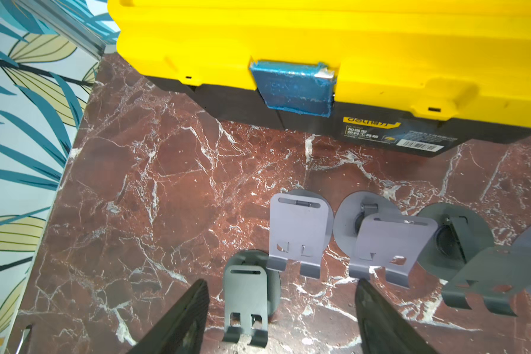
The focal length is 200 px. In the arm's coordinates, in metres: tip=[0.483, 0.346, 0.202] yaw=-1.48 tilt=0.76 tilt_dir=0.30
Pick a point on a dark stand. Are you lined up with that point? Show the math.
Dark stand: at (244, 296)
Where the gripper would land, going straight down: (303, 259)
Error right in the picture ≈ -0.079 m
Error up in the picture ≈ -0.047 m
Picture right, in the arm's axes = (cos(yaw), sin(yaw)) = (cos(-1.48), sin(-1.48)) = (0.091, -0.996)
Picture up, in the arm's axes = (-sin(yaw), cos(yaw)) = (0.996, 0.091)
Move = error right × picture right + error up × picture up = -0.079 × (0.091, -0.996) + (-0.047) × (0.996, 0.091) = (-0.054, 0.074) m
New position = tip + move = (0.483, 0.346) + (-0.054, 0.074) = (0.429, 0.420) m
Length of the move = √((-0.054)² + 0.074²) = 0.092 m
Lined up (within 0.02 m)? 0.092 ≥ 0.02, so no
